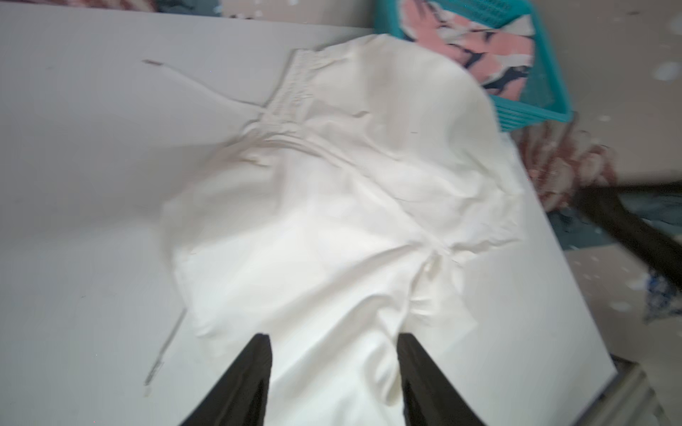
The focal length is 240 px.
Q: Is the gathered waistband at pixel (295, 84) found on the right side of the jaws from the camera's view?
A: No
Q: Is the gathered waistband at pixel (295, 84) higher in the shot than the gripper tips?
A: Yes.
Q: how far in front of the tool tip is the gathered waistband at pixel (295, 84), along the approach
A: Still 34.0 cm.
